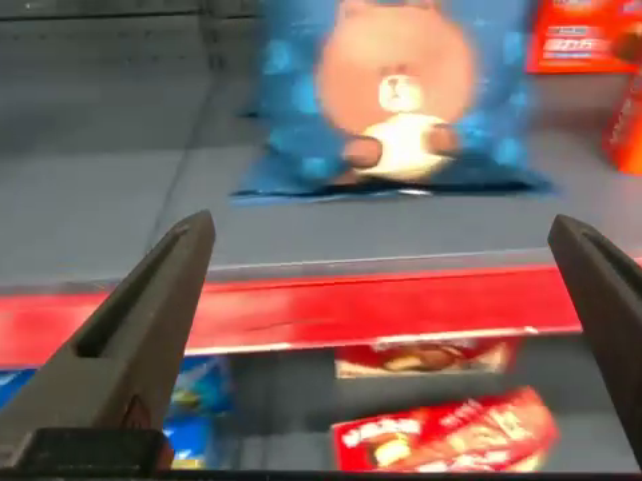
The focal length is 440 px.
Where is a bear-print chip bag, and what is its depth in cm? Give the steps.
Position in the image: (396, 95)
Endpoints: (260, 100), (528, 100)
Apparent size = 528 − 260 = 268 px
True size ≈ 15.9 cm
Distance = focal length × true size ÷ apparent size = 440 × 15.9 ÷ 268 = 26.1 cm
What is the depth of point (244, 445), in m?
0.609
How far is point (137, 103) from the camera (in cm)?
39.7
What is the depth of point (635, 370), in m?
0.086
